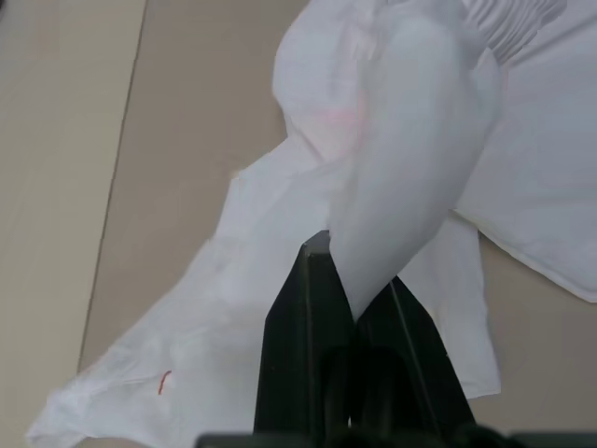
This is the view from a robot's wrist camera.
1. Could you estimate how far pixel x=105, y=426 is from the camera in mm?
186 millimeters.
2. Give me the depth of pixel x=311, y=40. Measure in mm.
208 millimeters.
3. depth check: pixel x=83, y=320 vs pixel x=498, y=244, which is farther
Pixel x=83, y=320.
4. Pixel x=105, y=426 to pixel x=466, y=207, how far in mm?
221 millimeters.
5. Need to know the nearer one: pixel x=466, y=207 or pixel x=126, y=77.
Pixel x=466, y=207.
